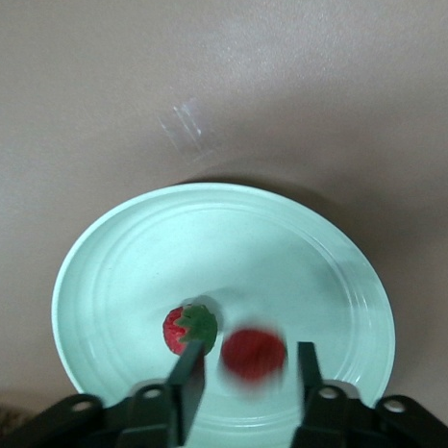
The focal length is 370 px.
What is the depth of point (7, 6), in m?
0.183
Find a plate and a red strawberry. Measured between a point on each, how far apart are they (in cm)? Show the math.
Plate: pixel (238, 248), depth ≈ 21.3 cm
Red strawberry: pixel (252, 352), depth ≈ 18.7 cm
Gap across the image ≈ 5.1 cm
Depth gap = 21.3 − 18.7 = 2.6 cm
Distance = √(gap across the image² + depth gap²) = √(5.1² + 2.6²) = 5.7 cm
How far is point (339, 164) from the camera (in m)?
0.199
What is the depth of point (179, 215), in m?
0.206
